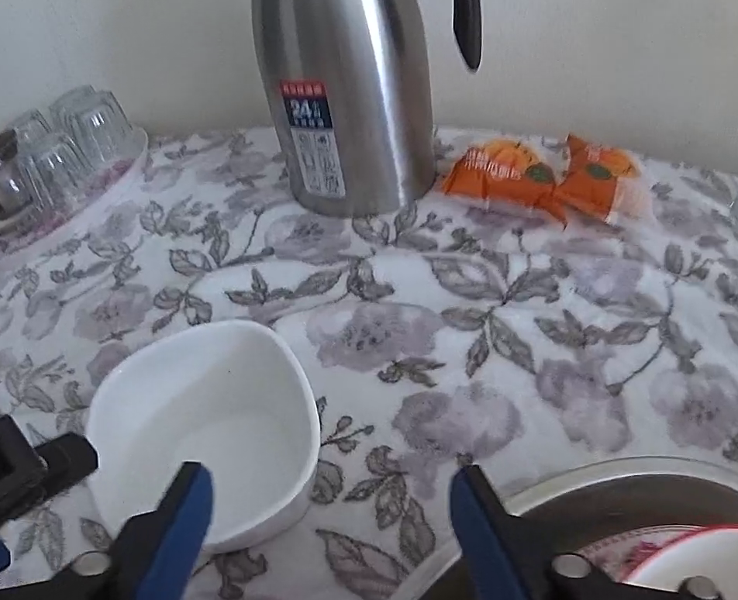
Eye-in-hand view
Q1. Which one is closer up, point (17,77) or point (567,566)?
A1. point (567,566)

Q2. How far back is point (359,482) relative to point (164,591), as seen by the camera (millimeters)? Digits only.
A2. 159

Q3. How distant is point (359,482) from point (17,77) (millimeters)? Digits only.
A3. 731

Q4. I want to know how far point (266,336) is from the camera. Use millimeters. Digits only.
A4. 220

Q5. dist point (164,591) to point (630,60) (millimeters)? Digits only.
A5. 522

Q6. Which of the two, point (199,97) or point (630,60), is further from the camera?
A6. point (199,97)

